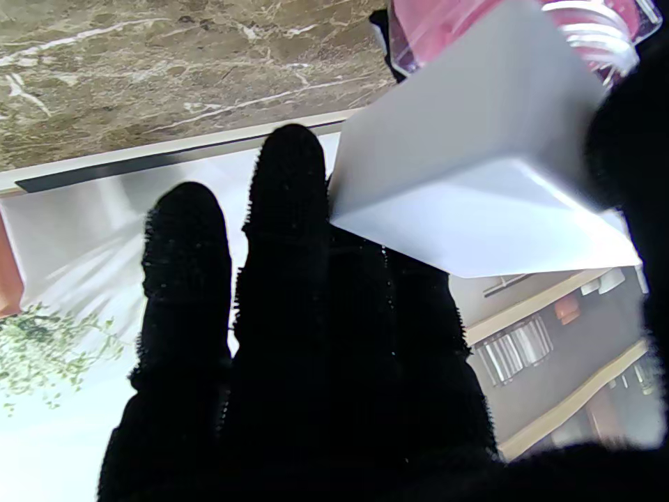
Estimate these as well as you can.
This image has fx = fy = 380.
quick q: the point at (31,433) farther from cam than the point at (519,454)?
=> no
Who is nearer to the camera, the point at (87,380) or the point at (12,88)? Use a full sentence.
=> Of the point at (87,380) and the point at (12,88), the one in front from the camera's view is the point at (12,88).
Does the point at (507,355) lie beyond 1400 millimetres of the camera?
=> no
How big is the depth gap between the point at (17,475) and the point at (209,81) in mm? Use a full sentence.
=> Compared with the point at (209,81), the point at (17,475) is farther from the lens by 81 millimetres.
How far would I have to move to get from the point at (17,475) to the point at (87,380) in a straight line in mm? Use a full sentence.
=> From the point at (17,475) to the point at (87,380) it is 127 millimetres.
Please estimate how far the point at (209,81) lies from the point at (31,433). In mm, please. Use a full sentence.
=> Taking depth into account, the point at (209,81) and the point at (31,433) are 486 millimetres apart.
